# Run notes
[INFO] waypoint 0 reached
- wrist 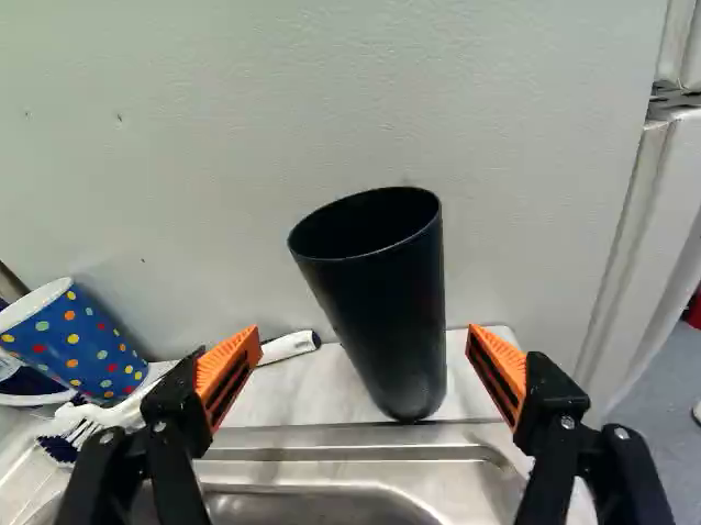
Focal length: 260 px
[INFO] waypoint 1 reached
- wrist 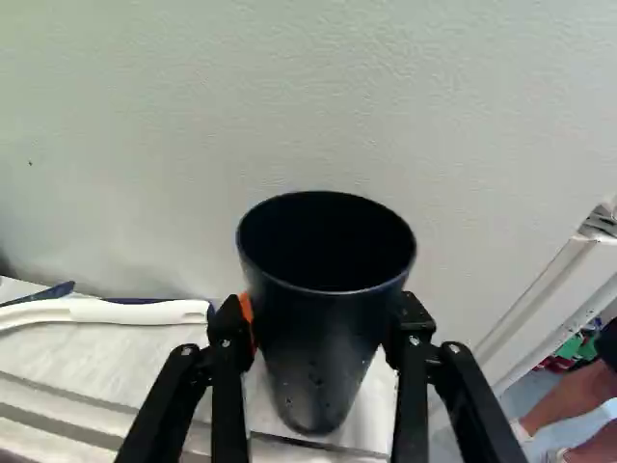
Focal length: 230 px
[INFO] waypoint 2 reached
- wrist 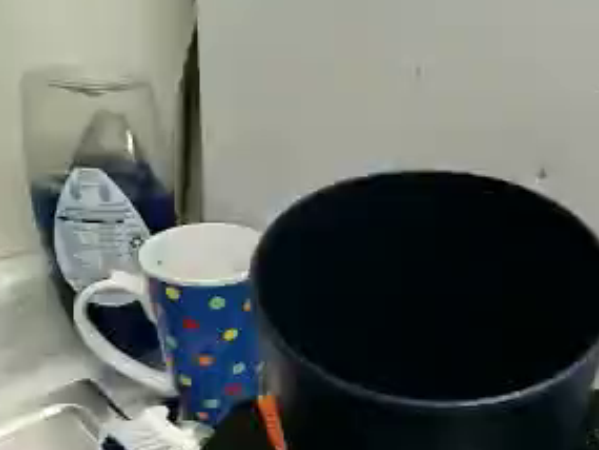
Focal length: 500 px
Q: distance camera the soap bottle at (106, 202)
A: It's roughly 38 cm from the lens.
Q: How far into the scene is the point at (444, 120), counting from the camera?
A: Depth: 26 cm.
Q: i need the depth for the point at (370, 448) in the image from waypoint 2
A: Roughly 8 cm from the viewpoint.
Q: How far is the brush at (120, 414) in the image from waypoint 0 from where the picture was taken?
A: Maybe 27 cm.
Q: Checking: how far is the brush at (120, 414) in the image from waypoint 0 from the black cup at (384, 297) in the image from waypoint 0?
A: Roughly 32 cm.
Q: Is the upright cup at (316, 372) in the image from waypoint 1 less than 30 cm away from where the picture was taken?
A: yes
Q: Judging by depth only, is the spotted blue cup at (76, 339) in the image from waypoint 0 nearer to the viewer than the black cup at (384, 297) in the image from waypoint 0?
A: no
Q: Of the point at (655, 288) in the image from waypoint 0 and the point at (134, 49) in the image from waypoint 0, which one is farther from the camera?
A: Farther: the point at (655, 288) in the image from waypoint 0
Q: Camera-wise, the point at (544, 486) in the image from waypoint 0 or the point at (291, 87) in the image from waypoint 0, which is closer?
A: That would be the point at (544, 486) in the image from waypoint 0.
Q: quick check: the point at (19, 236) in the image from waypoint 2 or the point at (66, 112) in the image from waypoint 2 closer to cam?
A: The point at (66, 112) in the image from waypoint 2 is closer.
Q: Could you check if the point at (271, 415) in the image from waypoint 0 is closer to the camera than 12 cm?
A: no
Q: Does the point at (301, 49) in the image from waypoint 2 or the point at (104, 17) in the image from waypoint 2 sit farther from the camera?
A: The more distant is the point at (104, 17) in the image from waypoint 2.
